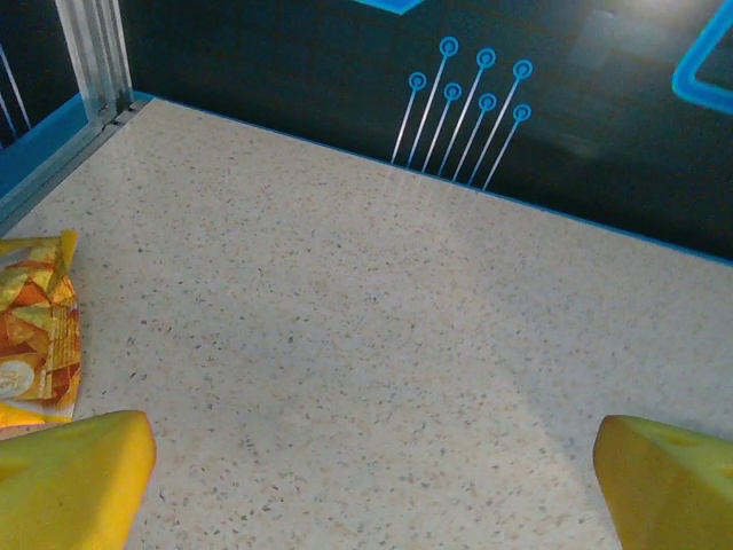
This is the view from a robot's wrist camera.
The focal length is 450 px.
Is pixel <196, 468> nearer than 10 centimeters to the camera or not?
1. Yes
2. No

2. No

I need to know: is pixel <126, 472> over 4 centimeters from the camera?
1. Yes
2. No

1. Yes

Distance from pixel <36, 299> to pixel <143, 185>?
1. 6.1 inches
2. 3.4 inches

1. 6.1 inches

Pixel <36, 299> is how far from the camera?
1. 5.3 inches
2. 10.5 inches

2. 10.5 inches

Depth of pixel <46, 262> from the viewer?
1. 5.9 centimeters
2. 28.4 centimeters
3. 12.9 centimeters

2. 28.4 centimeters

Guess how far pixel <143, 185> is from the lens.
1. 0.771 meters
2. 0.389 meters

2. 0.389 meters

